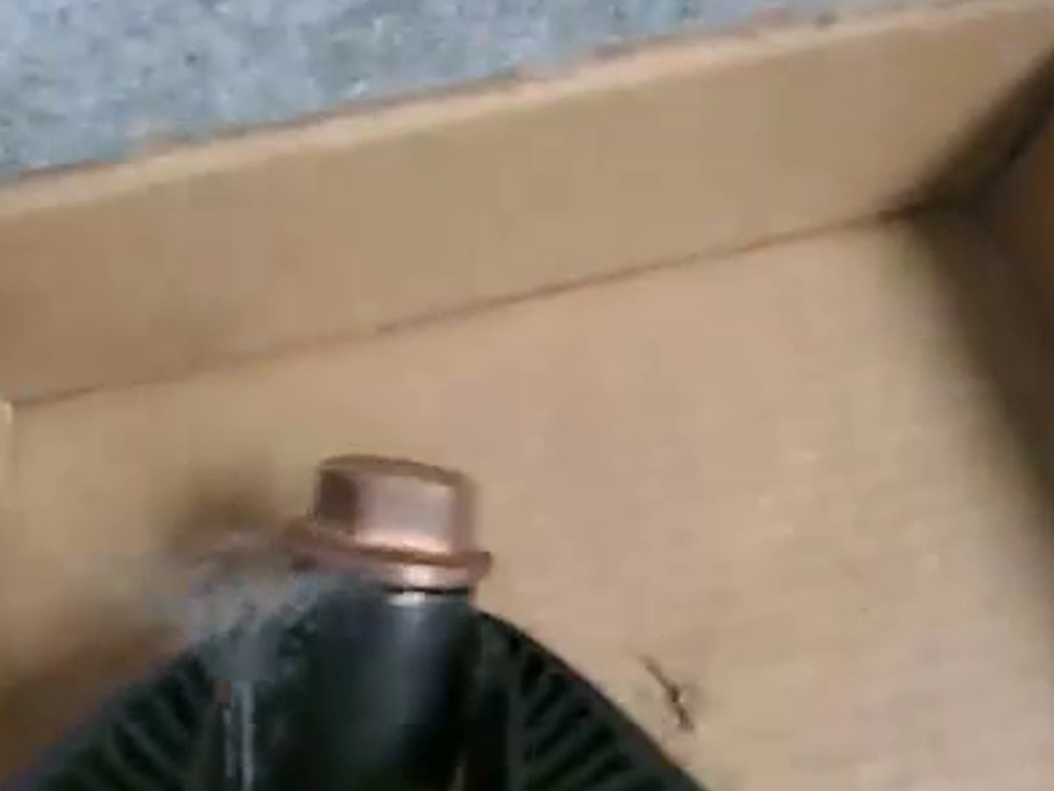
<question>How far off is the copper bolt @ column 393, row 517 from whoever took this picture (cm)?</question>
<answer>11.7 centimeters from the camera.</answer>
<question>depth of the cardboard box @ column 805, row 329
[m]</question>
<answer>About 0.161 meters.</answer>
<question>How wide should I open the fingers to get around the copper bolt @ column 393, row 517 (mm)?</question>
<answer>About 16 millimeters, judging by the image.</answer>
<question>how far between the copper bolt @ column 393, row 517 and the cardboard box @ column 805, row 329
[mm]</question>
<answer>My estimate is 73 millimeters.</answer>
